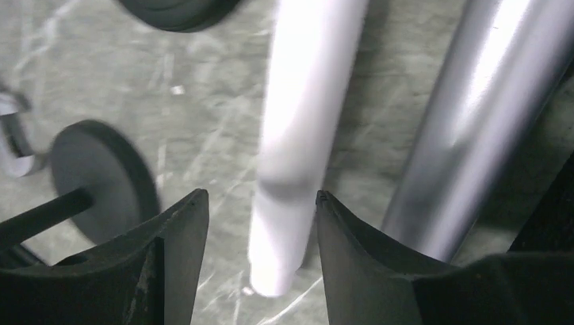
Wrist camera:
What's the camera's distance to the spot at pixel (324, 153)? No need to be exact. Approximately 15 cm.
Give me the depth of the spot at pixel (359, 107). No need to be exact. Around 16 cm.
What is the Euclidean distance between the spot at pixel (324, 153) and the spot at pixel (470, 152)? No need to be exact. 6 cm
What's the depth to the spot at pixel (354, 150)? No need to be exact. The spot at pixel (354, 150) sits about 17 cm away.
